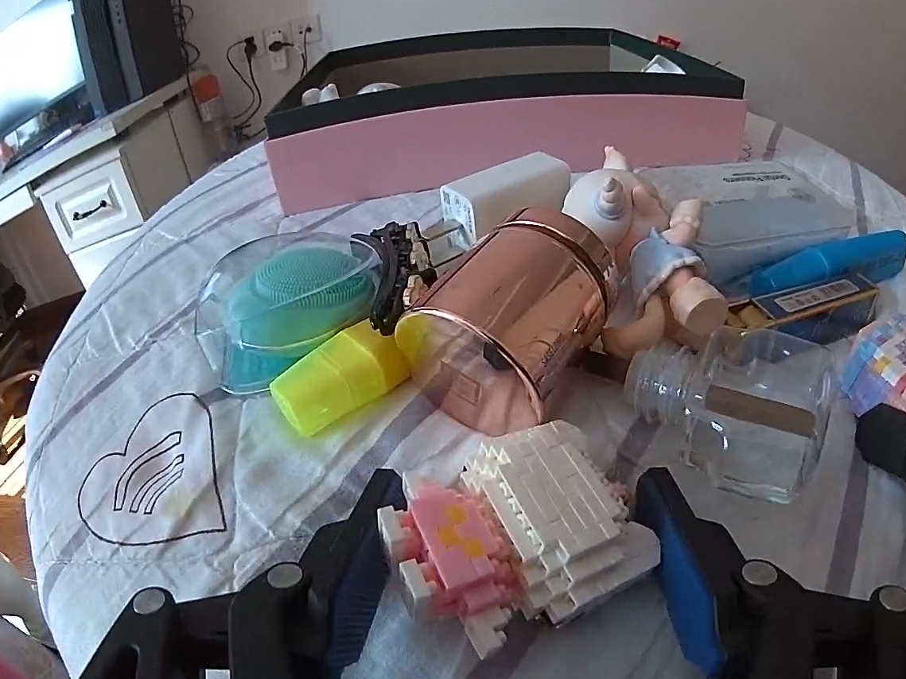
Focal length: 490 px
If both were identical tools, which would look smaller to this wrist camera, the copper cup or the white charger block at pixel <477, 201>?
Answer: the white charger block
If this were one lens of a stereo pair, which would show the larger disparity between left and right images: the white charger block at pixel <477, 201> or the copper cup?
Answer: the copper cup
